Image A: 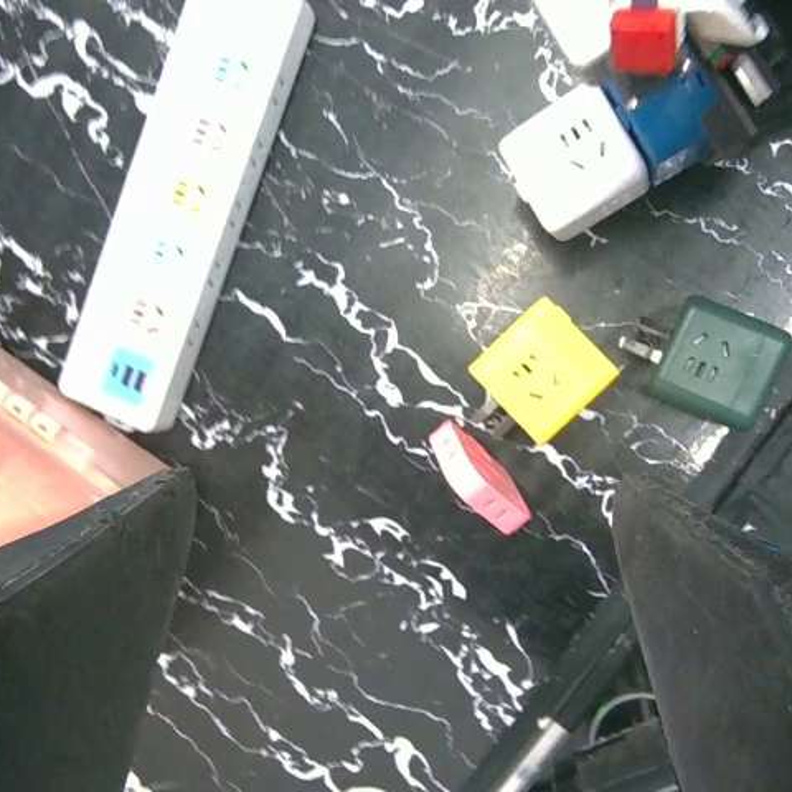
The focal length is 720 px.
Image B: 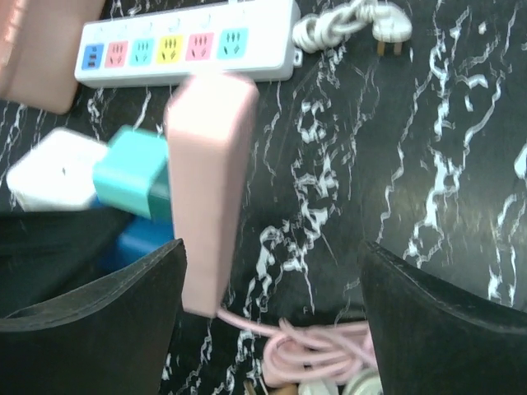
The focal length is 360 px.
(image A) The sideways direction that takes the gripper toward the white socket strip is left.
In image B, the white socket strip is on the left.
